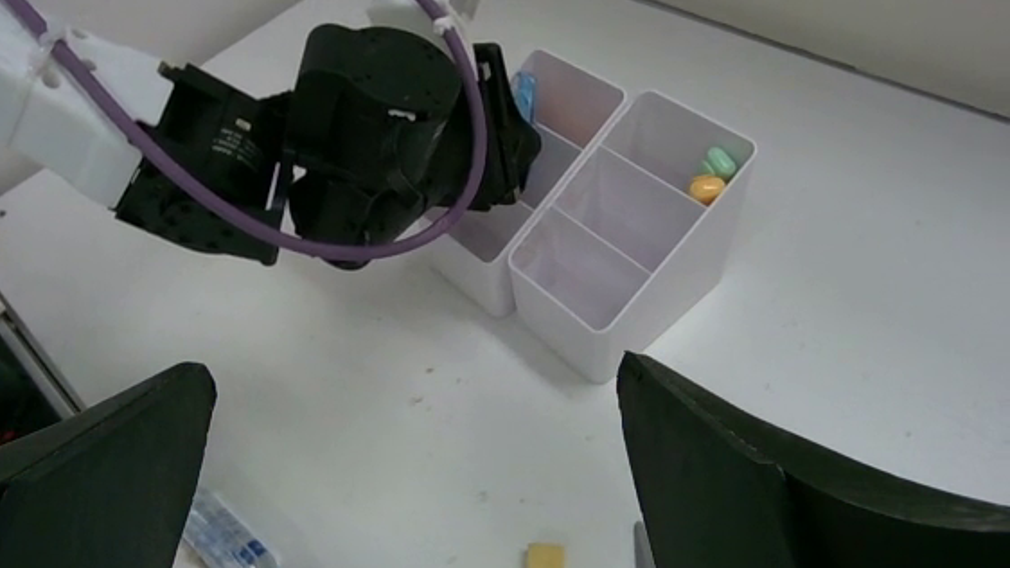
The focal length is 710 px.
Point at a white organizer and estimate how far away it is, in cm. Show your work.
Location: (604, 254)
Edge pixels: (540, 336), (660, 94)
Span in pixels = sqrt((660 - 540)^2 + (336 - 94)^2) = 270 px
Actual span ≈ 19.0 cm
Distance = focal length * actual span / span in pixels = 710 * 19.0 / 270 = 50.0 cm
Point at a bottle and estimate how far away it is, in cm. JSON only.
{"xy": [241, 563], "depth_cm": 46.4}
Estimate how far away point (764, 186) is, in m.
0.598
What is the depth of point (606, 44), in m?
0.753
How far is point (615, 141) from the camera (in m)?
0.509
